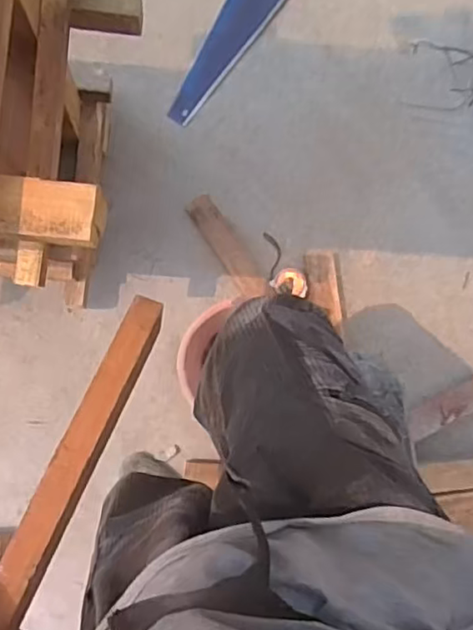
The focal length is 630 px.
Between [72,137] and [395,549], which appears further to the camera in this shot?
[72,137]

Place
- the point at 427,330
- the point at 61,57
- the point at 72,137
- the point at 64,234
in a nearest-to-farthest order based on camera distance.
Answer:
the point at 64,234 → the point at 61,57 → the point at 72,137 → the point at 427,330

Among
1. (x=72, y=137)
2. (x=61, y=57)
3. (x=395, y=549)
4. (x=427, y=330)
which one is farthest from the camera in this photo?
(x=427, y=330)

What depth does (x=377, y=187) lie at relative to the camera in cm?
138.2

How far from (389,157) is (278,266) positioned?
1.109ft

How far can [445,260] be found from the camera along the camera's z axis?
139.0 cm

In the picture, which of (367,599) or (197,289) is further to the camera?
(197,289)

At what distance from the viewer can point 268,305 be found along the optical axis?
695 millimetres

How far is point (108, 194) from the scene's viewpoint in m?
1.341

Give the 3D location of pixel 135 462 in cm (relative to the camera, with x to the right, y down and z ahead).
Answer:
(-20.7, 30.3, 126.3)

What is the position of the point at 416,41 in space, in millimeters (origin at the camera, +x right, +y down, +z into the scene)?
(387, -590, 1433)

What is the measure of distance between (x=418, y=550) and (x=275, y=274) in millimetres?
935

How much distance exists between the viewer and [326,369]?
59.4cm

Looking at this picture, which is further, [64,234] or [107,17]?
[107,17]

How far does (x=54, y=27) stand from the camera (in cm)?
83.9

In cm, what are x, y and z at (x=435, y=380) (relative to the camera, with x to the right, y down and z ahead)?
(41.4, 13.8, 134.8)

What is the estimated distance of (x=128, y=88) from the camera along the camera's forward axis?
4.473ft

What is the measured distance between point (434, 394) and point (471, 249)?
1.061 feet

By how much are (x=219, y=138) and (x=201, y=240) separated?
0.229m

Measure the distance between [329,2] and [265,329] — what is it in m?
1.052

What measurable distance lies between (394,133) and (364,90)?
0.371 ft

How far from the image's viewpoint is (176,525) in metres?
0.599

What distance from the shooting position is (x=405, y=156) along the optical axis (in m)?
1.396
